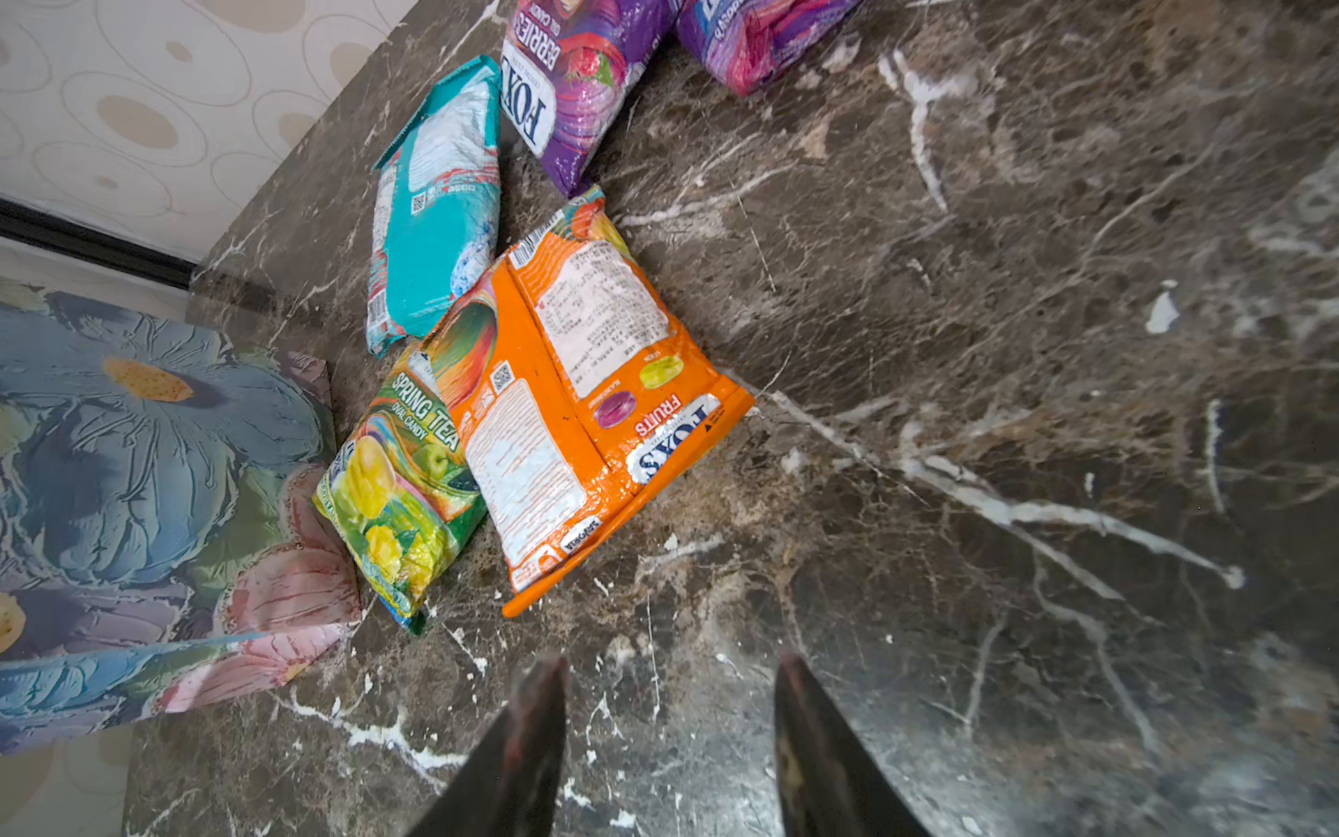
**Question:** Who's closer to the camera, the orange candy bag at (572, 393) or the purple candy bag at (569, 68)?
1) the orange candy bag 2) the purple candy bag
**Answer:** 1

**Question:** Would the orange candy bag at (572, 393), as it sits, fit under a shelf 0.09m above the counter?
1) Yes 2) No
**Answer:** 1

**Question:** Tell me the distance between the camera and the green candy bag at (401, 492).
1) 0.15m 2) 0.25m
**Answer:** 2

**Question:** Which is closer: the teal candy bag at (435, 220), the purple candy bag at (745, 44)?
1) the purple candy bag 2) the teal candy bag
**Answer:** 1

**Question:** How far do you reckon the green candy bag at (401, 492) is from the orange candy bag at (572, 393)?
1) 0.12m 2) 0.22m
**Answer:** 1

